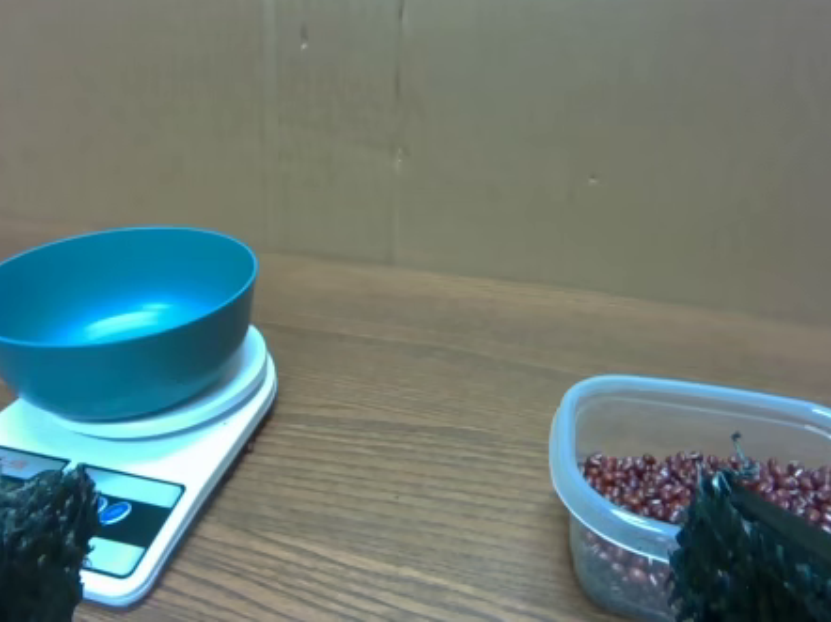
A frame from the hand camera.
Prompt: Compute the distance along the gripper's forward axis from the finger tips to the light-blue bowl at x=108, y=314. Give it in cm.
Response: 31.4

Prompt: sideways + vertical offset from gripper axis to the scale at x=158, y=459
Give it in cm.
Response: left by 13.2, down by 16.1

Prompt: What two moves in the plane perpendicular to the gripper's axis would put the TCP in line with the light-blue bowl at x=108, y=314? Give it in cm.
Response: left by 20.7, down by 13.2

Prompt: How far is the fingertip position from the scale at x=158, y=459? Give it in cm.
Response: 28.5

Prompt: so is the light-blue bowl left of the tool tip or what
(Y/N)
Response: Y

